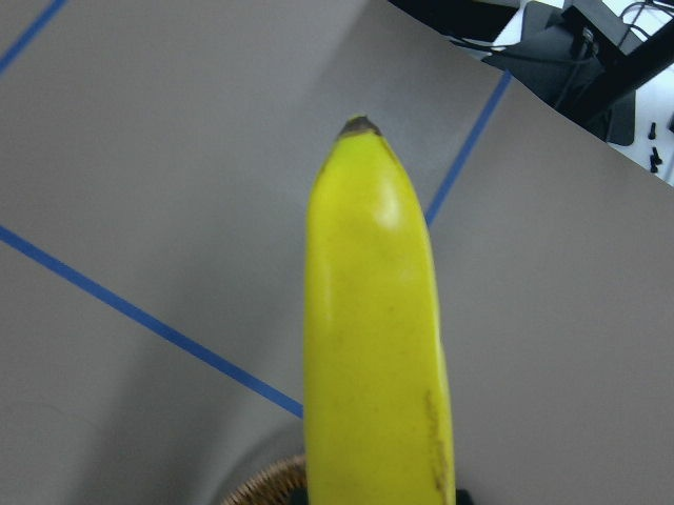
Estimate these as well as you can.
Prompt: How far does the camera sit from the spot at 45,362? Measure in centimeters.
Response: 39.7 centimeters

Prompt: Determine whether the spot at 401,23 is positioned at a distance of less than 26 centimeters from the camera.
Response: no

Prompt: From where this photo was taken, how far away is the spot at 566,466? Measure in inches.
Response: 17.4 inches

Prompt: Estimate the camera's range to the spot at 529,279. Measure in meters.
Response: 0.477 meters

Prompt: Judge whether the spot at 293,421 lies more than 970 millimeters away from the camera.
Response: no

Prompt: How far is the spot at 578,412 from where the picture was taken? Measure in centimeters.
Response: 45.5 centimeters

